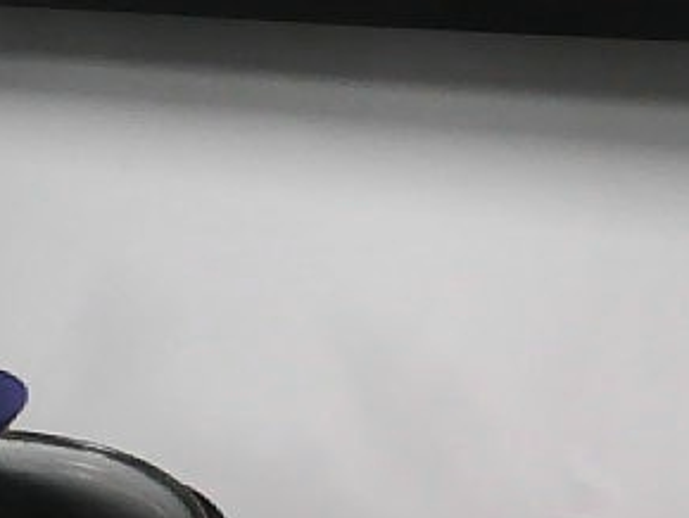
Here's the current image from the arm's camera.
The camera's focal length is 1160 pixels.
### Estimate how far from the lens the spot at (462,20) is. (Unit: meters)
Approximately 0.459m.

### Estimate how far from the lens the spot at (283,153) is. (Unit: meters)
Approximately 0.583m.

### Estimate how far from the lens the spot at (333,105) is. (Unit: meters)
Approximately 0.564m.

### Estimate how far from the lens the spot at (108,229) is. (Unit: meters)
Approximately 0.648m.

### Estimate how far from the lens the spot at (48,248) is. (Unit: meters)
Approximately 0.672m.

### Estimate how far from the lens the spot at (91,348) is. (Unit: meters)
Approximately 0.669m.

### What is the distance between the camera and the spot at (110,112) (meters)?
Approximately 0.633m.

### How far apart are the spot at (462,20) and the spot at (283,153) in real space, point to point (meters)?
Approximately 0.151m.

